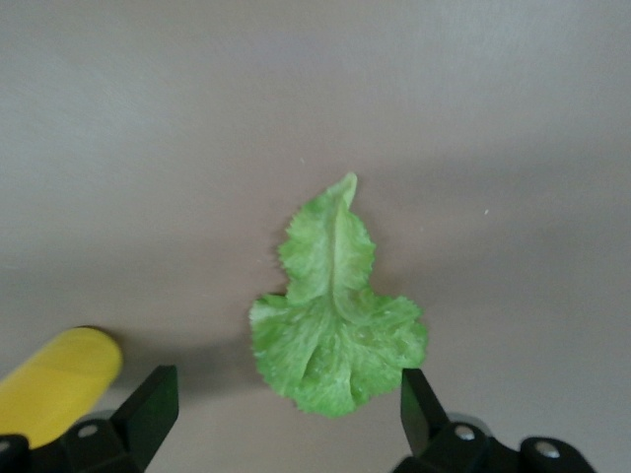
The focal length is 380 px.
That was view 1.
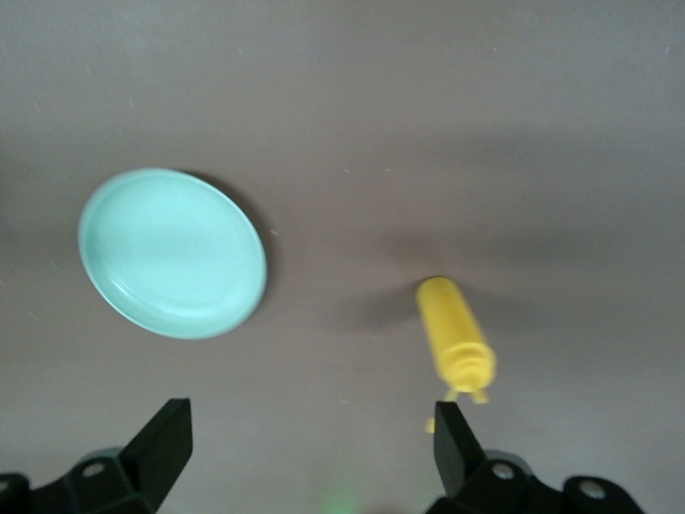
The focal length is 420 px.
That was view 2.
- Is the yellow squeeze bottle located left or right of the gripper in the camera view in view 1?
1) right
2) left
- 2) left
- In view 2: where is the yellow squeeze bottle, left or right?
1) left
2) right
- 2) right
